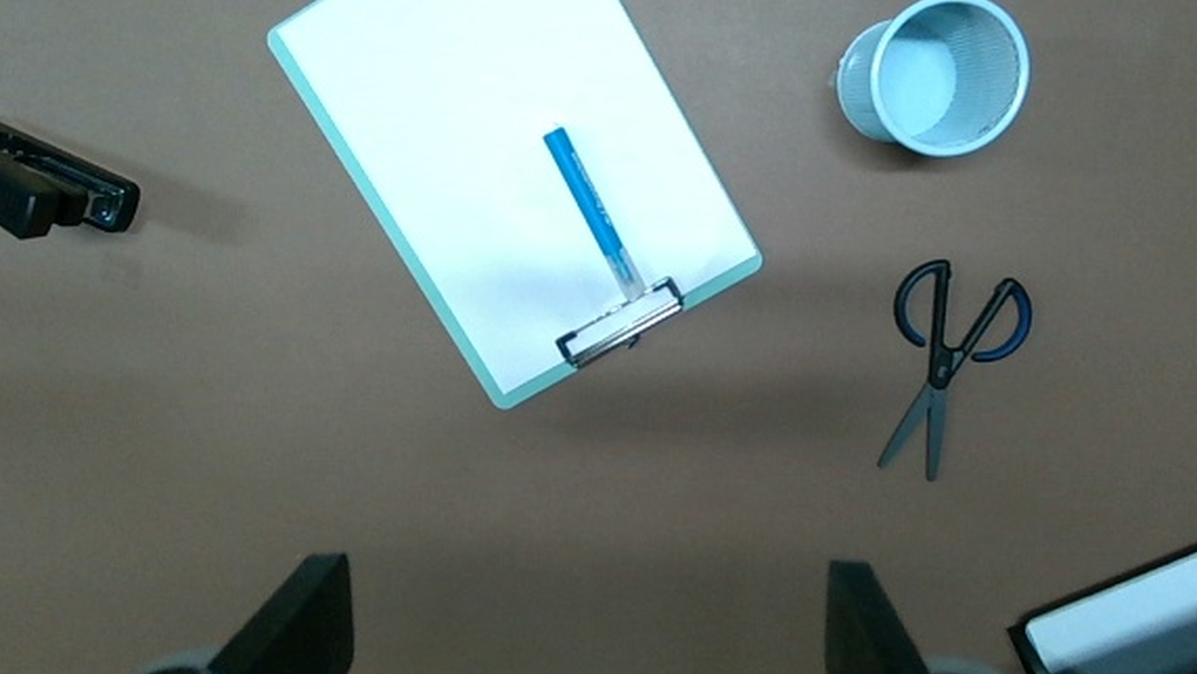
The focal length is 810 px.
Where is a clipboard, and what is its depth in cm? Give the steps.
Position in the image: (484, 36)
Edges: (381, 225), (652, 62)
Span in pixels = sqrt((652 - 381)**2 + (225 - 62)**2) = 316 px
Actual span ~ 22.1 cm
Distance = focal length * actual span / span in pixels = 810 * 22.1 / 316 = 56.6 cm
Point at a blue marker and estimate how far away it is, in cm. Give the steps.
Position in the image: (563, 151)
Edges: (552, 132), (638, 295)
Span in pixels = sqrt((638 - 552)**2 + (295 - 132)**2) = 184 px
Actual span ~ 12.7 cm
Distance = focal length * actual span / span in pixels = 810 * 12.7 / 184 = 55.9 cm
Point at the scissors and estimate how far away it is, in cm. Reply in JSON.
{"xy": [944, 356], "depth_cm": 58.1}
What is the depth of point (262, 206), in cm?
57.1
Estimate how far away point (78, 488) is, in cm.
61.1
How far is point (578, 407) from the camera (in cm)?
59.4
